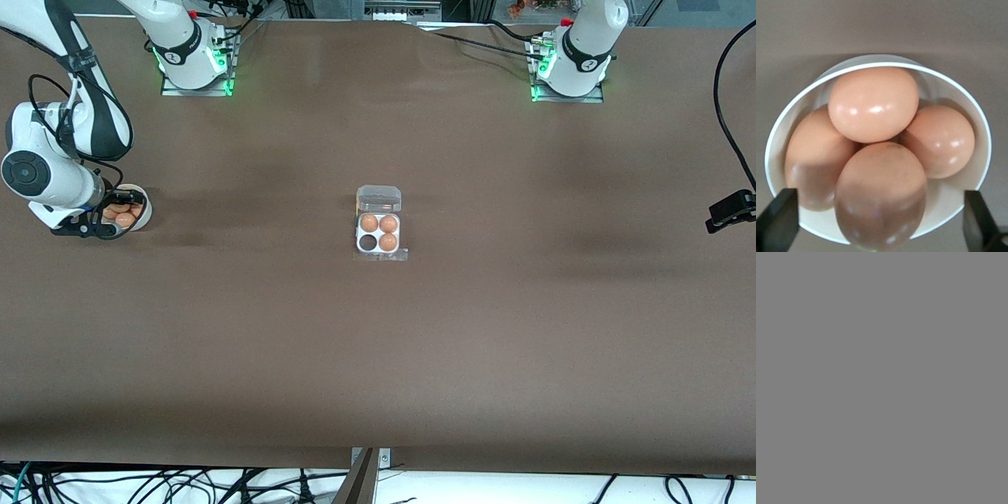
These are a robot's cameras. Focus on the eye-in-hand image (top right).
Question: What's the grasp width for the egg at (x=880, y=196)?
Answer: I'd estimate 1.8 inches.

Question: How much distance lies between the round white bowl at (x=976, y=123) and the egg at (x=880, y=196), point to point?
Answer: 2.7 inches or so.

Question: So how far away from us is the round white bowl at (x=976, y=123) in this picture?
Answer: Maybe 7.1 inches.

